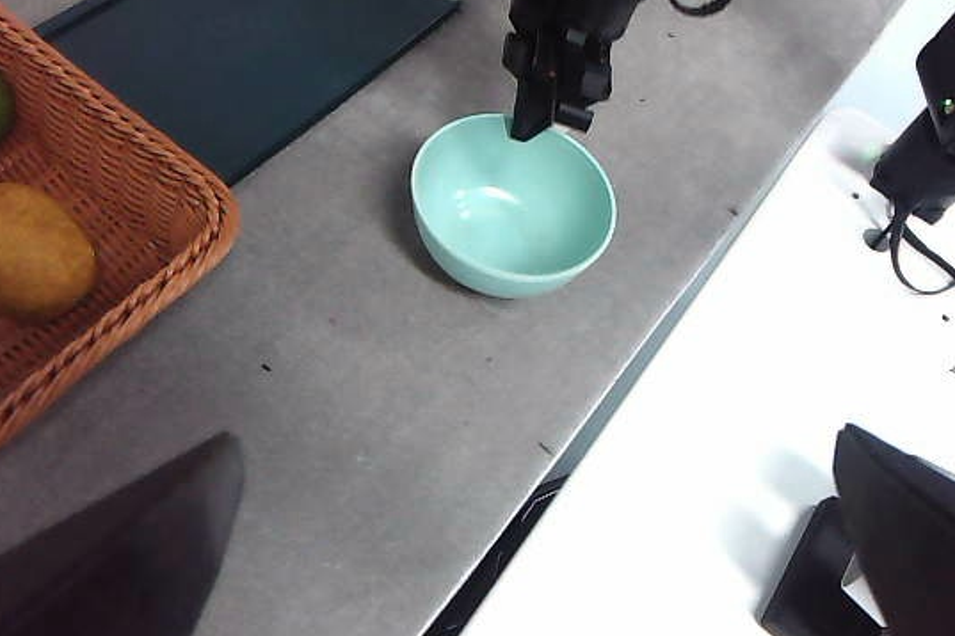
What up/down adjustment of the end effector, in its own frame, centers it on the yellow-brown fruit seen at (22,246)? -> 2.3 in down
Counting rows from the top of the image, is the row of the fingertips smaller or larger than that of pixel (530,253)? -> larger
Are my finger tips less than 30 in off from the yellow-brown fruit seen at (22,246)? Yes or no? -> yes
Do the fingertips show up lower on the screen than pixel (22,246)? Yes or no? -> yes
